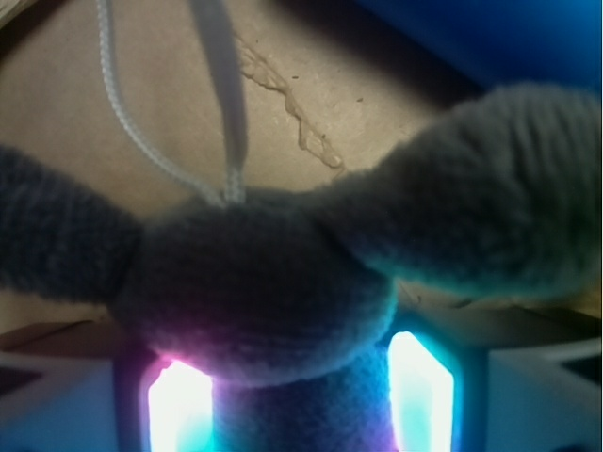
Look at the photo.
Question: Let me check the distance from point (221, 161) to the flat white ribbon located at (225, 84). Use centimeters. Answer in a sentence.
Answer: The distance is about 1.6 cm.

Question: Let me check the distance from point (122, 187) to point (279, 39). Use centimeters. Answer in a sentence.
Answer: The distance is about 4.4 cm.

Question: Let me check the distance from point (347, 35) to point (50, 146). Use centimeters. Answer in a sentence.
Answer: The distance is about 6.5 cm.

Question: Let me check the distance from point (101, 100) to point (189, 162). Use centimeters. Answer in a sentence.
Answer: The distance is about 2.2 cm.

